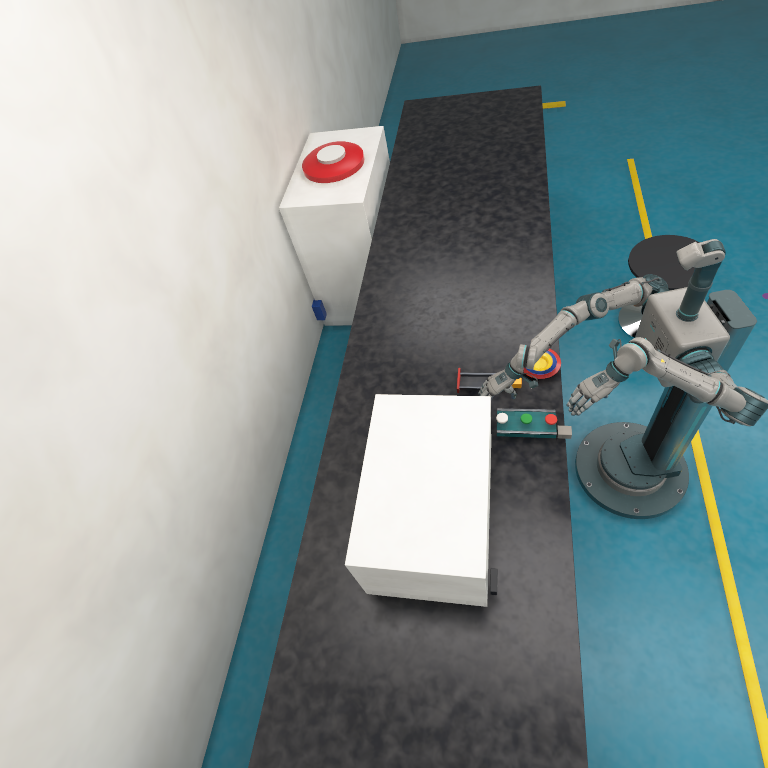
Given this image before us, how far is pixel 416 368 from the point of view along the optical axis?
89.25 inches

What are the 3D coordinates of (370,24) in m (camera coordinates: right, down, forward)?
(-0.129, -3.442, 4.925)

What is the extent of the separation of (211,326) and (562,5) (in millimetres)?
6057

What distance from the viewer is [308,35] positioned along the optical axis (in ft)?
11.090

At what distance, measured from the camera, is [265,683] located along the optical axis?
2.418 m

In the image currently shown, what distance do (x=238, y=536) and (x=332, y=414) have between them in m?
0.882

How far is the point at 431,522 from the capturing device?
59.63 inches

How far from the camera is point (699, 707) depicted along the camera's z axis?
2.088m

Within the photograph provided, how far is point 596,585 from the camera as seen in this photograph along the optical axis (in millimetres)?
2418

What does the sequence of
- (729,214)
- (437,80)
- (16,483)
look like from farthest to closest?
(437,80) > (729,214) > (16,483)

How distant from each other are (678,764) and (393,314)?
2.175 meters

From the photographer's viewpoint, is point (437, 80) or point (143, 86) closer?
point (143, 86)

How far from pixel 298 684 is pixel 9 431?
1119 mm

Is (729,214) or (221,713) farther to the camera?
(729,214)

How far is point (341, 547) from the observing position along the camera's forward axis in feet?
6.067

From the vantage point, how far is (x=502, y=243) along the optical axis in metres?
2.647

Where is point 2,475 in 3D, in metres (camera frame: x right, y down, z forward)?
(-0.994, 0.238, 1.341)

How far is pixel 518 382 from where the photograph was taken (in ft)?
6.844

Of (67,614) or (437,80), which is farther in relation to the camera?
(437,80)

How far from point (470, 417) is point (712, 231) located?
3028 mm

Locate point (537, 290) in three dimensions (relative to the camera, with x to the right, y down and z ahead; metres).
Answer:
(0.720, -0.439, 2.414)

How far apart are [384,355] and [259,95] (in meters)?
1.587

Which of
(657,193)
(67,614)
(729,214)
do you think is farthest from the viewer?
(657,193)
